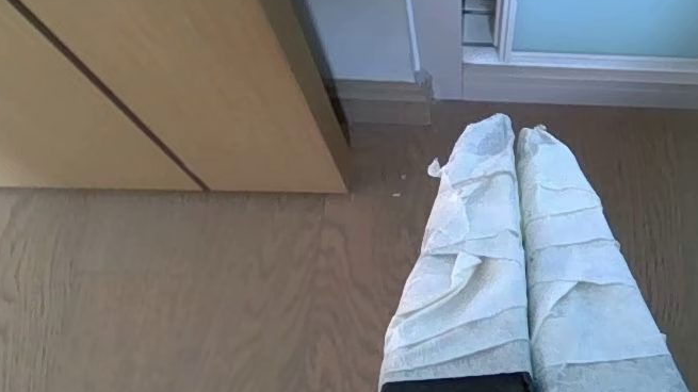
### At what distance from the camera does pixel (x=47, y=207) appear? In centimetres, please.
81.5 centimetres

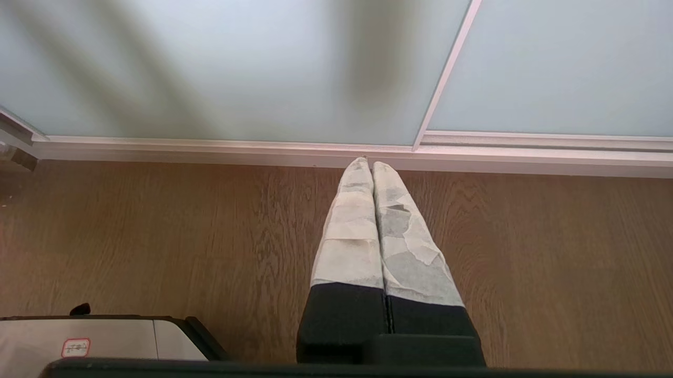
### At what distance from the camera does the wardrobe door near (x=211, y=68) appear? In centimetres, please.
52.8 centimetres

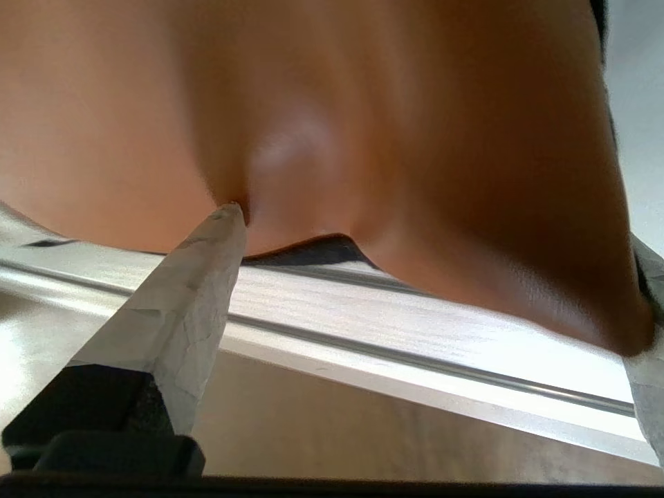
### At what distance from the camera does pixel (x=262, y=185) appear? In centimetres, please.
12.5 centimetres

